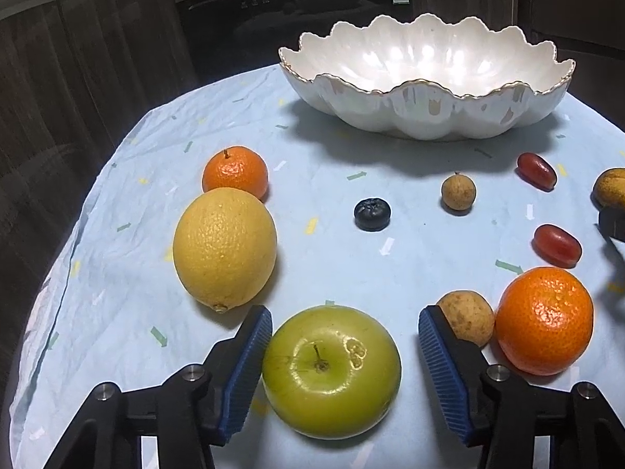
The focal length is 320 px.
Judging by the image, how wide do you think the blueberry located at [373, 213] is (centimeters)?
It's about 2 centimeters across.

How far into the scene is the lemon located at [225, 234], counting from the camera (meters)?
0.13 meters or so.

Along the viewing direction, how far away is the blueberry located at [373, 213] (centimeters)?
It's about 18 centimeters away.

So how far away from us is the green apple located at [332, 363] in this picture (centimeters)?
Around 9 centimeters.

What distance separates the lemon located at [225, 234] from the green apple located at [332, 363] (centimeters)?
My estimate is 7 centimeters.

